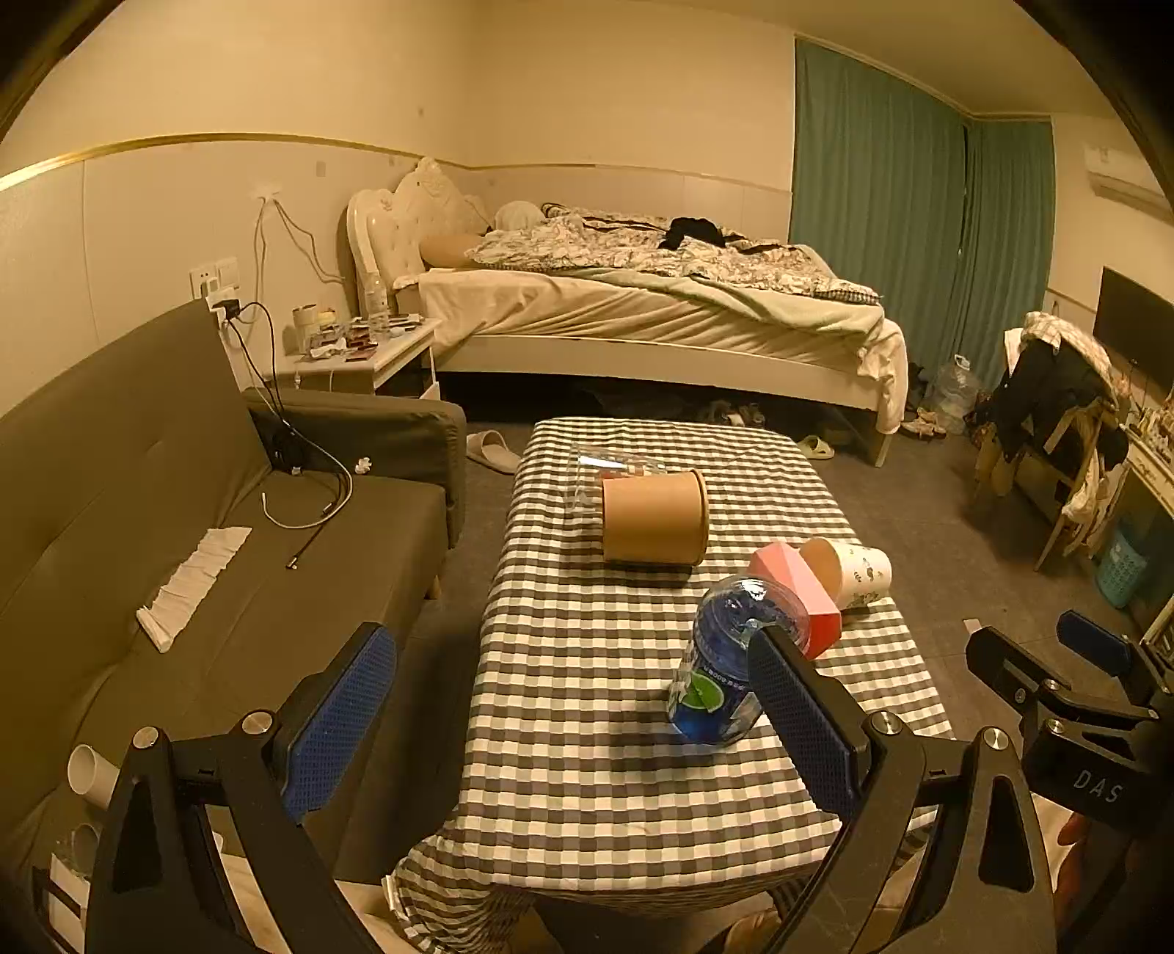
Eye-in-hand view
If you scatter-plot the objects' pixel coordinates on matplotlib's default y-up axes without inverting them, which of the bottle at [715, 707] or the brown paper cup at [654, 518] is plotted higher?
the bottle
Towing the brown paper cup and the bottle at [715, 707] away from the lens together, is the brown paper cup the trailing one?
no
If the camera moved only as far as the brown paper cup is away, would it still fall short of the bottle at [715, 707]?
no
